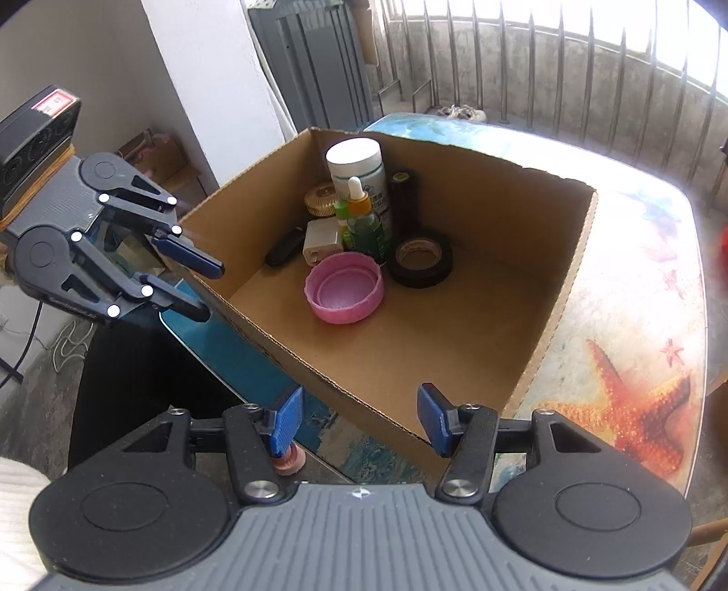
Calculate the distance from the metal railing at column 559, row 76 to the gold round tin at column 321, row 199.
about 1444 mm

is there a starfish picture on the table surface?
yes, an orange one

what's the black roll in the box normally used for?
taping or sealing things

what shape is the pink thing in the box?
round, like a shallow bowl

